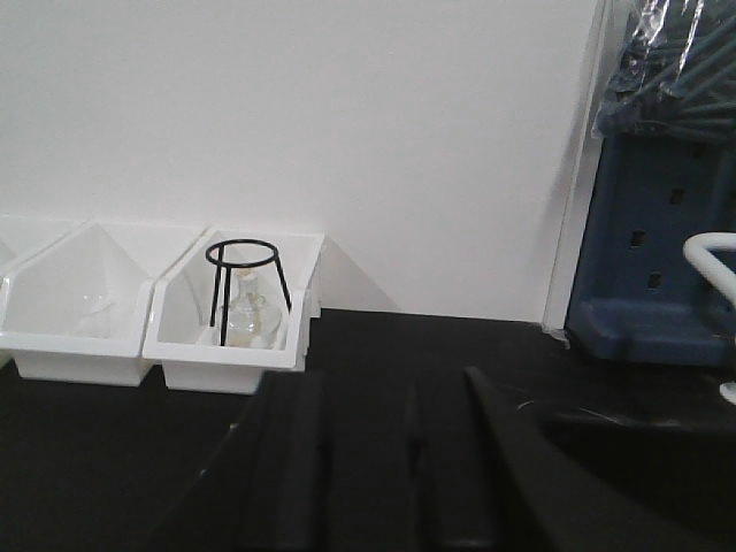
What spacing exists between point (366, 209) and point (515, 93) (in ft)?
0.761

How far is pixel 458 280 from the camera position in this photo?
30.69 inches

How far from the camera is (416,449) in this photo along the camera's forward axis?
0.093 metres

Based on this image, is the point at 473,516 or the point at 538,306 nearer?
the point at 473,516

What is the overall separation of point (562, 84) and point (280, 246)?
0.404 metres

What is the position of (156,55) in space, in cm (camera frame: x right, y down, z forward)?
(-25.1, -24.1, 68.5)

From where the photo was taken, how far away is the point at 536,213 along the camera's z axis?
0.740m

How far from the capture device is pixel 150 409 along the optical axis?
581 millimetres

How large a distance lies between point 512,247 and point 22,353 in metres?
0.583

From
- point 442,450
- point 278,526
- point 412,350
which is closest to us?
point 278,526

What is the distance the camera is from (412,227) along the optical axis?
0.754 meters

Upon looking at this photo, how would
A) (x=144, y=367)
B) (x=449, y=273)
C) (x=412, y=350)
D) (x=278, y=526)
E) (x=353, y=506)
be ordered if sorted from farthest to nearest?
1. (x=449, y=273)
2. (x=412, y=350)
3. (x=144, y=367)
4. (x=353, y=506)
5. (x=278, y=526)

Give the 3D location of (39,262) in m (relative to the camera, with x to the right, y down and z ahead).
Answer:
(-0.364, 0.006, 0.639)

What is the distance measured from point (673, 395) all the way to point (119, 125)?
732 mm

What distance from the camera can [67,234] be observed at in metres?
0.713

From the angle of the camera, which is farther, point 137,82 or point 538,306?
point 538,306

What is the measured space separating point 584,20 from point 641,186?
20.6cm

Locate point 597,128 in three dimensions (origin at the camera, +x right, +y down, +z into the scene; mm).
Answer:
(246, -139, 616)

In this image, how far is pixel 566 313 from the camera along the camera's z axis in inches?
30.27

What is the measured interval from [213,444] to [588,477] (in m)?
0.511

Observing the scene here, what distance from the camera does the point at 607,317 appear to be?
70.9 cm

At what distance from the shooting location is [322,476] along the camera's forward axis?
84 mm

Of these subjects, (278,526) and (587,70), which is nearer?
(278,526)
